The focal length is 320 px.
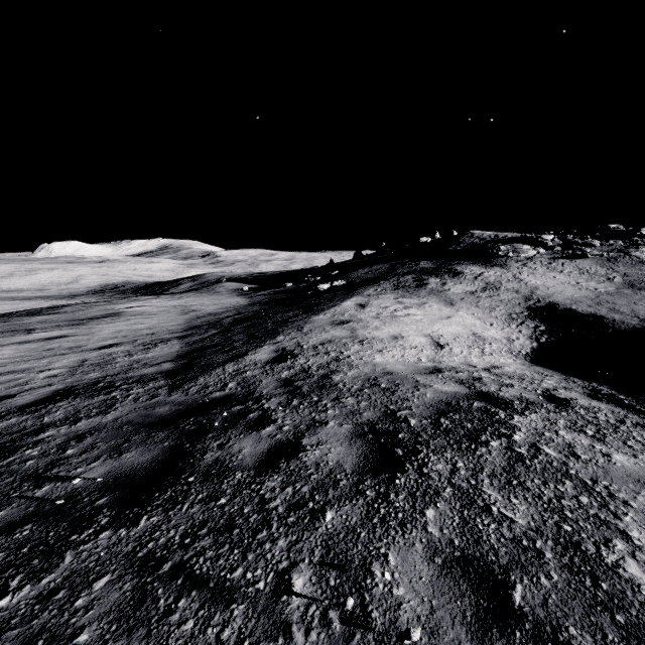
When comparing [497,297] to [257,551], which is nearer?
[257,551]

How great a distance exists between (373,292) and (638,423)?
11.6 metres

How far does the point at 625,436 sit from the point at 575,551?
2246mm

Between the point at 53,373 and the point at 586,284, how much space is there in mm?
21521

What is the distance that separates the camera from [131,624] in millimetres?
1701

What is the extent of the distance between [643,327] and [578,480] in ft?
36.3

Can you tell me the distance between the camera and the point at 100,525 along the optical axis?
2455mm

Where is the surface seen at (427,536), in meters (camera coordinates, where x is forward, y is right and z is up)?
(2.13, 0.69, -1.41)

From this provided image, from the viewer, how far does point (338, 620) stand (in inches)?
64.7

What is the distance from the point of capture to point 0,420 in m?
4.75

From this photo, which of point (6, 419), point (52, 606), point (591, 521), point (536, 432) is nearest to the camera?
point (52, 606)

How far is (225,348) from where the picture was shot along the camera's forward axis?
26.9 ft

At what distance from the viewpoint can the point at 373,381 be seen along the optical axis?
210 inches

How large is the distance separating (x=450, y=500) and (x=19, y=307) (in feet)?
234

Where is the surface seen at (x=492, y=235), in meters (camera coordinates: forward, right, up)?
(32.75, 17.24, 8.85)

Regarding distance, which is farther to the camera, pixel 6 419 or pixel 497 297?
pixel 497 297

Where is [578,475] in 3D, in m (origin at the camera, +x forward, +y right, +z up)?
(2.64, 2.10, -1.25)

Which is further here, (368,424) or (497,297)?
(497,297)

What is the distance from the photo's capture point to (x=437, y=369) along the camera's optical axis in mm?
6297

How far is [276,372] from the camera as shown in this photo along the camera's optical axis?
6176 mm

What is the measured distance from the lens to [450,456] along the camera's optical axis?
304 centimetres

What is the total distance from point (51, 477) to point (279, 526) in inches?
99.8

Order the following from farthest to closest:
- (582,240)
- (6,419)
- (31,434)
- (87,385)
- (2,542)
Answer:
(582,240), (87,385), (6,419), (31,434), (2,542)
